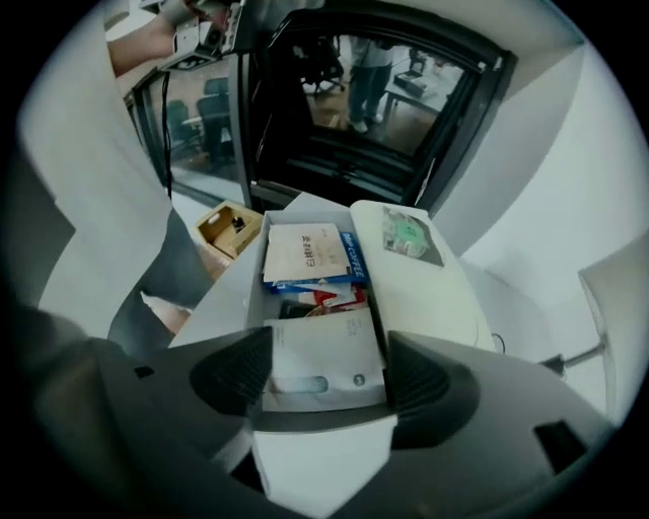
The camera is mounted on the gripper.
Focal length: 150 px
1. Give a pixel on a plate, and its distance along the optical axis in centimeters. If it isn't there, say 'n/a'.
n/a
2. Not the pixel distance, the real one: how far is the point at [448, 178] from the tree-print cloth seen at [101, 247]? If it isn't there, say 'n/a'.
n/a
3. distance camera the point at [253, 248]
Roughly 22.2 centimetres
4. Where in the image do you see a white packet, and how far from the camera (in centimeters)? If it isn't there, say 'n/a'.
[325, 355], 13.4 centimetres
